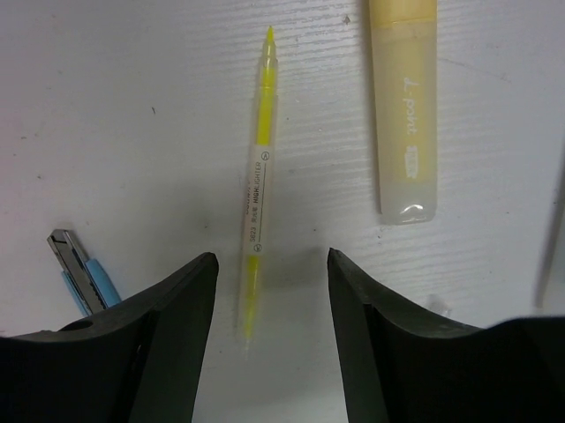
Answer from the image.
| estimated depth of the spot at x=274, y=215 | 15.8 cm |
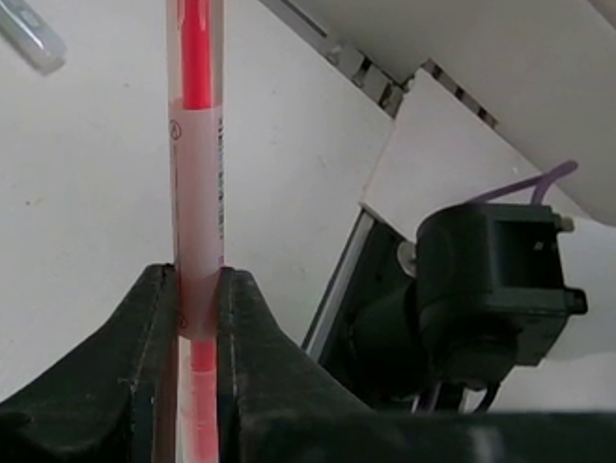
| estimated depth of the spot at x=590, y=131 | 69.7 cm |
